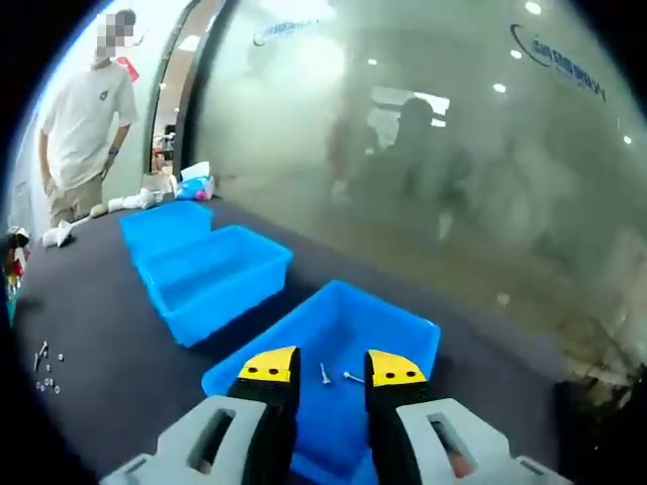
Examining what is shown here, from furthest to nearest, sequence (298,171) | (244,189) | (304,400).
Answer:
(244,189), (298,171), (304,400)

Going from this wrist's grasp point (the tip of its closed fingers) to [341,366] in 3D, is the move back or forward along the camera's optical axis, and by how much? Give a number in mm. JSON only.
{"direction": "forward", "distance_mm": 49}

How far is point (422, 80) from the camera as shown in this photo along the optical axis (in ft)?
0.82

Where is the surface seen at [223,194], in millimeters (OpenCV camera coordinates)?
(-348, -172, 597)

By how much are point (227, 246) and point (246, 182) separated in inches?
12.58

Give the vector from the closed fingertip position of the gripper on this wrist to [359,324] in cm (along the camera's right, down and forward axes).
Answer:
(1.4, 2.1, 7.8)

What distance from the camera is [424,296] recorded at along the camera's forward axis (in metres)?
0.31

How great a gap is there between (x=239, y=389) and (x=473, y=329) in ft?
1.02

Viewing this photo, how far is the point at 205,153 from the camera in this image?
60.1 cm

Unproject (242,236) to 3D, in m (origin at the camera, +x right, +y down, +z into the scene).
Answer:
(-0.130, -0.017, 0.283)

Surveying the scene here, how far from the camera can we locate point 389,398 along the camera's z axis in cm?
6.1

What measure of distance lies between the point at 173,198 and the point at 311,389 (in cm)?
65.0

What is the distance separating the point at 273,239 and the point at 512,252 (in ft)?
1.42

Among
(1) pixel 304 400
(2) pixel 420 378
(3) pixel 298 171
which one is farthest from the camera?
(3) pixel 298 171

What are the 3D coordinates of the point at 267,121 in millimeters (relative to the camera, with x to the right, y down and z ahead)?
(-160, -306, 431)

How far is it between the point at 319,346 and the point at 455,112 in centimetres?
37.7

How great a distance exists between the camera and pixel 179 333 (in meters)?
0.14

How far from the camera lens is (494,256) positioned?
0.28 metres

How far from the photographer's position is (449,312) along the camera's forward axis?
0.28 metres

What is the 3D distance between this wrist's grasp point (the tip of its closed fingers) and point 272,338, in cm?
6.0

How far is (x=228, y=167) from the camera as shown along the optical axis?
549 millimetres

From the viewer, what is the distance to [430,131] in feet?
0.93

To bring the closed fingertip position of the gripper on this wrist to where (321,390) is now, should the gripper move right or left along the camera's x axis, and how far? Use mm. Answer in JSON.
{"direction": "left", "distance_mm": 21}

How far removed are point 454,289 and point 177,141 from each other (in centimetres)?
100.1

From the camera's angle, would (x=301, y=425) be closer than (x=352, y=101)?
Yes

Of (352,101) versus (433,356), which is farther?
(352,101)
